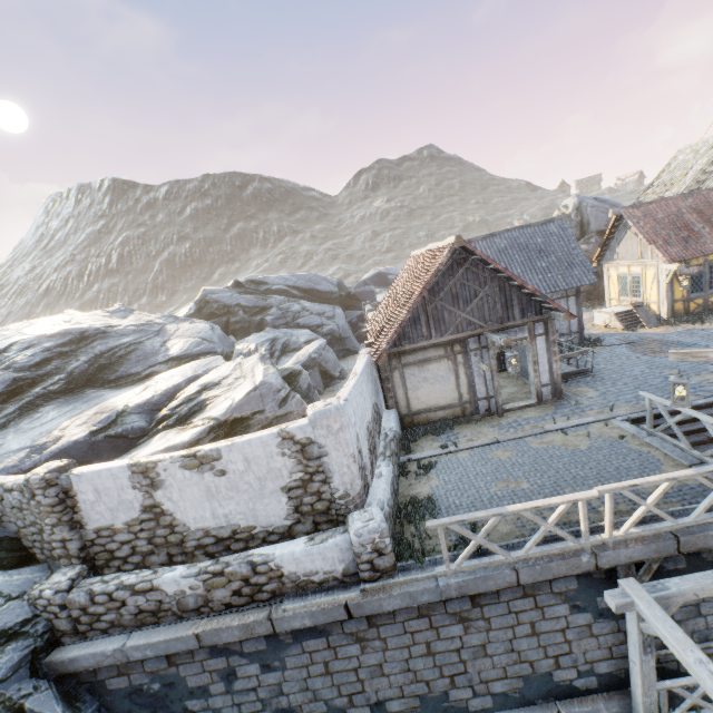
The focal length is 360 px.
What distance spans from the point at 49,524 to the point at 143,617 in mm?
2801

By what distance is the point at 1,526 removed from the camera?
27.8 ft

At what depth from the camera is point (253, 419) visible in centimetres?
1123

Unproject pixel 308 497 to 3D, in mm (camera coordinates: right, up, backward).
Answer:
(-1018, -2962, -7492)

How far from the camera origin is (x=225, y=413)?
35.5 ft

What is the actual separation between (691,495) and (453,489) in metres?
4.63

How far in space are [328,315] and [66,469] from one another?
21.0 metres

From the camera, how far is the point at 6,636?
667 cm

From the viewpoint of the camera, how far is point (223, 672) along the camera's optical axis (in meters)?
6.95

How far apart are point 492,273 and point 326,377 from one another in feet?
37.1

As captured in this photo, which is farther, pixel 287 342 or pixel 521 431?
pixel 287 342

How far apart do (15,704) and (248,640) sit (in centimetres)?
396

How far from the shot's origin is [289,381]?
13969mm

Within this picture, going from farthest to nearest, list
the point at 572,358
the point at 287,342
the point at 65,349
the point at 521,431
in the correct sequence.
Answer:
the point at 287,342, the point at 65,349, the point at 572,358, the point at 521,431

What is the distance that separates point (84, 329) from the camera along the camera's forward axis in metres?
18.2

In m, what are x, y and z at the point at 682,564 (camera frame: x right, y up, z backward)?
(6.01, -3.83, -6.57)

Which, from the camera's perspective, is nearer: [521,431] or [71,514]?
[71,514]

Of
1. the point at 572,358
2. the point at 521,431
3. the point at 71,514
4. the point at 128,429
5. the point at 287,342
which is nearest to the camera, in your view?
the point at 71,514

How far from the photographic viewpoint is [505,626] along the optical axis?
22.1ft

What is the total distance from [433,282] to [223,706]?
1116 cm

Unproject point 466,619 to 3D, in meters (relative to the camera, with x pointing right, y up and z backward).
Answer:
(2.08, -4.99, -6.75)

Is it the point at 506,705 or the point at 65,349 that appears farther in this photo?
the point at 65,349

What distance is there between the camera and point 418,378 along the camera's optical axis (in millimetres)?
11977
